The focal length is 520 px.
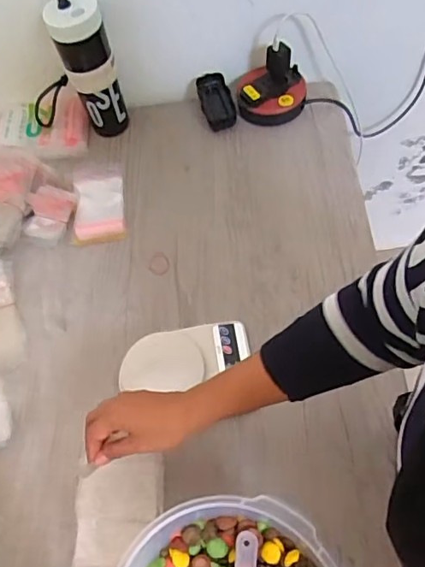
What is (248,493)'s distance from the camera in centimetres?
64.4

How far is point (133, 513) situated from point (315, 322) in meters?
0.332

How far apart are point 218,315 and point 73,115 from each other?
18.58 inches

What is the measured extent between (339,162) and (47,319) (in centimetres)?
55.3

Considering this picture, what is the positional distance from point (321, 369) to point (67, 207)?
1.731ft

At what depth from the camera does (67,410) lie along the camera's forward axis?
0.712 m

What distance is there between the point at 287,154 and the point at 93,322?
0.436 m

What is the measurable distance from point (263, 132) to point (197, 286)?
1.030 ft

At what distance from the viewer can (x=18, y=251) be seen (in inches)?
33.31

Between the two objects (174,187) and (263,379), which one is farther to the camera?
(174,187)

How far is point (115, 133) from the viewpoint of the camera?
0.952m

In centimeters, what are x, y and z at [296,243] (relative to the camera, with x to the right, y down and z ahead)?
(13.2, -6.3, 83.6)

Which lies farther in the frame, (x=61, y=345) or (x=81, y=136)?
(x=81, y=136)

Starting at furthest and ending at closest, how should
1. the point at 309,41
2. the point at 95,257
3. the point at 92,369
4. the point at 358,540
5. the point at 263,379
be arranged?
the point at 309,41
the point at 95,257
the point at 92,369
the point at 358,540
the point at 263,379

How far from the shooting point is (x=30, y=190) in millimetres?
840

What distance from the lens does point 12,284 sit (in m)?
0.814

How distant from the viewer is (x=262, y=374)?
0.537m

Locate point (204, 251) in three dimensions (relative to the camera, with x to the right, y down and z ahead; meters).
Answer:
(-0.013, -0.049, 0.831)

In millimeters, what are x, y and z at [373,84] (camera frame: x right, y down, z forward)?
(320, -397, 1079)

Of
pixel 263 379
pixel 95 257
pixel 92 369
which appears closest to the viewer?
pixel 263 379

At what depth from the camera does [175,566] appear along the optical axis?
49.3 cm

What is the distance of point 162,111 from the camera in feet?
3.286

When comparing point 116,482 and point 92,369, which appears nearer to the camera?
point 116,482
